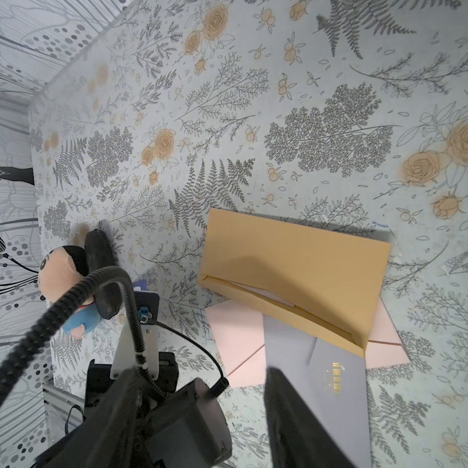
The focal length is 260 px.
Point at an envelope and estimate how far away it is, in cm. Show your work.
Location: (322, 268)
Edges: (202, 259), (377, 300)
Size in pixels = sqrt((377 - 202)^2 + (300 - 259)^2) = 180 px
True size ≈ 21.8 cm
Distance from the camera = focal length * true size / size in pixels = 260 * 21.8 / 180 = 31.5 cm
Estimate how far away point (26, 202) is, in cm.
73.9
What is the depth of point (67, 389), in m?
0.655
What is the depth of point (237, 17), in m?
0.345
